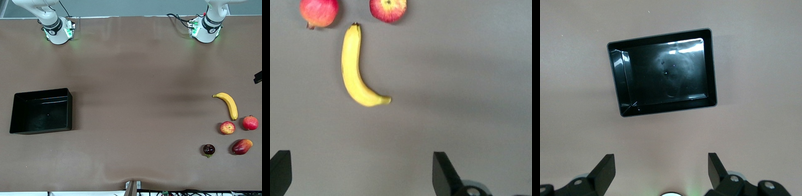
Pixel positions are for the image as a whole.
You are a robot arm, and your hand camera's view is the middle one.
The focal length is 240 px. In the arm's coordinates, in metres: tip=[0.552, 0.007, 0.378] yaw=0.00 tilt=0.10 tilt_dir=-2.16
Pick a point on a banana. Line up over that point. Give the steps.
Banana: at (356, 69)
Going straight down, the gripper lands at: (381, 71)
Gap right in the image ≈ -0.052 m
Gap up in the image ≈ 0.010 m
Image right, in the arm's axes = (cos(yaw), sin(yaw)) = (cos(0.00), sin(0.00)) = (1.000, 0.000)
Image up, in the arm's axes = (-sin(yaw), cos(yaw)) = (0.000, 1.000)
Move = gap right × image right + gap up × image up = -0.052 × (1.000, 0.000) + 0.010 × (0.000, 1.000) = (-0.052, 0.010) m
New position = tip + move = (0.552, 0.007) + (-0.052, 0.010) = (0.500, 0.017) m
Length of the move = √((-0.052)² + 0.010²) = 0.053 m
Lined up before moving (within 0.02 m)? 0.053 ≥ 0.02, so no
